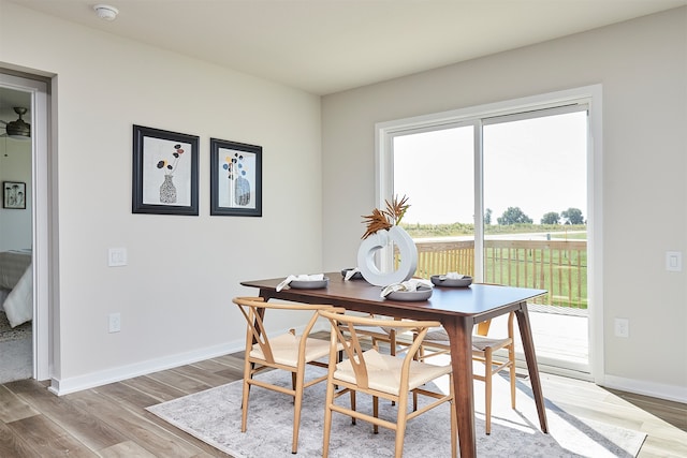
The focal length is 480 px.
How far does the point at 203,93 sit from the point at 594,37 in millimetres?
2964

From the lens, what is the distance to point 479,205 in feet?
13.0

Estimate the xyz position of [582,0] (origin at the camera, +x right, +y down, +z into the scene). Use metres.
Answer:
(1.44, -1.38, 2.90)

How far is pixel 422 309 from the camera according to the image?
80.0 inches

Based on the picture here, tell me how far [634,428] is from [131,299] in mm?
3282

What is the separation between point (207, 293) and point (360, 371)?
229cm

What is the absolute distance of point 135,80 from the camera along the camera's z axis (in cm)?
351

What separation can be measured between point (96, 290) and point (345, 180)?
2477 millimetres

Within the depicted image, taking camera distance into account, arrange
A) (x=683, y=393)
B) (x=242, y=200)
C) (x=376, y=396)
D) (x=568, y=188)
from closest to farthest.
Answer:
(x=376, y=396), (x=683, y=393), (x=568, y=188), (x=242, y=200)

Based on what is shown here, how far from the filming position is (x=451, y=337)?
6.53 feet

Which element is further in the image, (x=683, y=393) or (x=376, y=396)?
(x=683, y=393)

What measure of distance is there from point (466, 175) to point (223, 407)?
262 centimetres

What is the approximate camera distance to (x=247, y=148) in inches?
169

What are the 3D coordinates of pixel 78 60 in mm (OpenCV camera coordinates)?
(-1763, -1123, 3201)

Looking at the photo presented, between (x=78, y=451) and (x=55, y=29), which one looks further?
(x=55, y=29)

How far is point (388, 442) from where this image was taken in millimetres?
2416

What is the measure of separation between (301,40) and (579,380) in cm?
314

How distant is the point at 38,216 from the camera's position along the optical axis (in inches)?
128

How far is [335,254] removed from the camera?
16.1 feet

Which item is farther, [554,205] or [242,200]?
[242,200]

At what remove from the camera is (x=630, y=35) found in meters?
3.18

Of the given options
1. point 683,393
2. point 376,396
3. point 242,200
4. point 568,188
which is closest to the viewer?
point 376,396

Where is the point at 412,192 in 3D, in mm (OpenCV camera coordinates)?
(643, -339, 4461)
